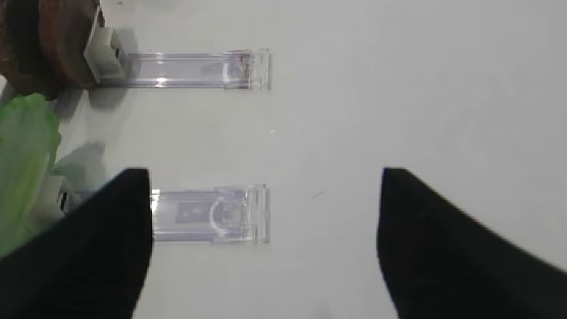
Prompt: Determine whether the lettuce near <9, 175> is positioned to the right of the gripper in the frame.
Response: nope

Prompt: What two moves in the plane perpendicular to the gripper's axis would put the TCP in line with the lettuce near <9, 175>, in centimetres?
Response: left 13.4 cm, down 6.7 cm

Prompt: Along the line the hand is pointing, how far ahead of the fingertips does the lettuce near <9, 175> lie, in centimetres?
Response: 12.7 cm

